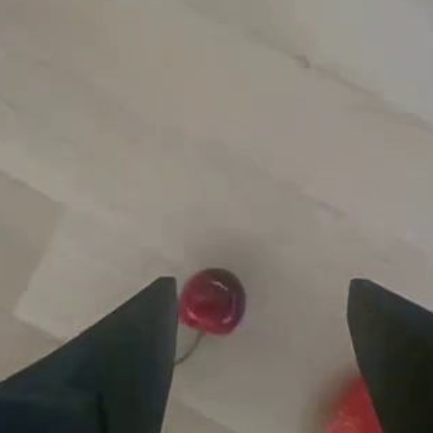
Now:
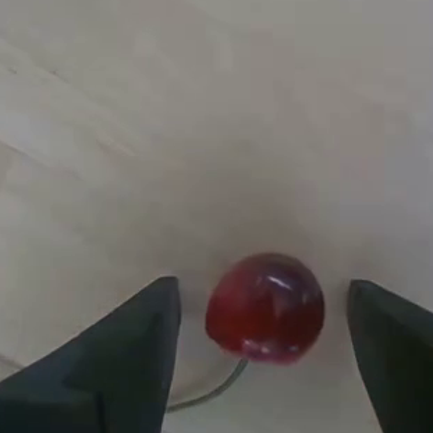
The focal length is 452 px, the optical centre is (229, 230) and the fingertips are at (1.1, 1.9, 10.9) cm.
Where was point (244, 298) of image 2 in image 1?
[199, 295]
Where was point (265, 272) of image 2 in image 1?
[211, 279]
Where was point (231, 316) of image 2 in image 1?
[193, 306]
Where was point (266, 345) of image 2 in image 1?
[213, 319]
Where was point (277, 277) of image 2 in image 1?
[219, 282]
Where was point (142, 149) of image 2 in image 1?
[143, 209]
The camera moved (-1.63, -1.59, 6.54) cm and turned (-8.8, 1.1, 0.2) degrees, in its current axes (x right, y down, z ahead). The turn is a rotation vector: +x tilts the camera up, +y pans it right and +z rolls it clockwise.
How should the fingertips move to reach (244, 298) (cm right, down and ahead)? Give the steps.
In image 1: (199, 295)
Lens distortion: small
Corrected for the turn = (199, 295) rotated by (8.8, -1.1, -0.2) degrees = (191, 225)
Shift in y = 225 - 298 = -73 px
Pixels from centre = 225 - 230 = -5 px
Depth = (focal length * move down - pixels from centre * move ahead) / shift = (452 * (-1.59) - (-5) * 6.54) / (-73) = (-718.68 - (-32.7)) / (-73) = -685.98 / (-73) = 9.4 cm
Right of the camera = (x - centre x) * depth / focal length = (244 - 229) * 9.4 / 452 = 0.3 cm
Down from the camera = (y - centre y) * depth / focal length = (298 - 230) * 9.4 / 452 = 1.4 cm
Offset = (right, down, depth) - fingertips = (0.3, 1.4, 9.4) - (1.1, 1.9, 10.9) = (-0.8, -0.5, -1.5) cm
Between the fingers? yes
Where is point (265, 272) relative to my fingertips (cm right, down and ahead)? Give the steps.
In image 1: (211, 279)
Lens distortion: small
Corrected for the turn = (211, 279) rotated by (8.8, -1.1, -0.2) degrees = (202, 209)
Shift in x = 202 - 265 = -63 px
Pixels from centre = 202 - 229 = -27 px
Depth = (focal length * move right - pixels from centre * move ahead) / shift = (452 * (-1.63) - (-27) * 6.54) / (-63) = (-736.76 - (-176.58)) / (-63) = -560.18 / (-63) = 8.9 cm
Right of the camera = (x - centre x) * depth / focal length = (265 - 229) * 8.9 / 452 = 0.7 cm
Down from the camera = (y - centre y) * depth / focal length = (272 - 230) * 8.9 / 452 = 0.8 cm
Offset = (right, down, depth) - fingertips = (0.7, 0.8, 8.9) - (1.1, 1.9, 10.9) = (-0.4, -1.1, -2.0) cm
Between the fingers? maybe
